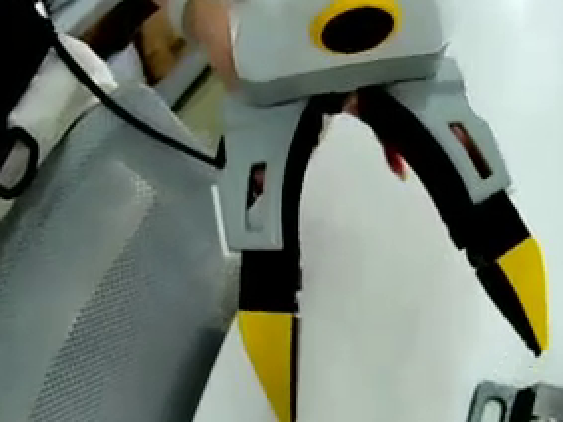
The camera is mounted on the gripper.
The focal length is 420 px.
> Out of pixel <542, 50> and pixel <178, 132>, which one is the farther away?
A. pixel <542, 50> B. pixel <178, 132>
A
> Give the depth of pixel <440, 251> relative to the camera.
A. 81.5 in B. 42.3 in C. 11.4 in D. 21.9 in
C
> Compute the depth of pixel <128, 293> in camera coordinates.
A. 4.9 in B. 17.3 in C. 7.5 in D. 11.4 in
D
> What's the camera depth reading for pixel <263, 138>?
A. 3.3 in B. 6.4 in C. 1.7 in
B
> how far away is pixel <542, 50> from pixel <432, 72>
A. 14.2 in B. 7.4 in
A
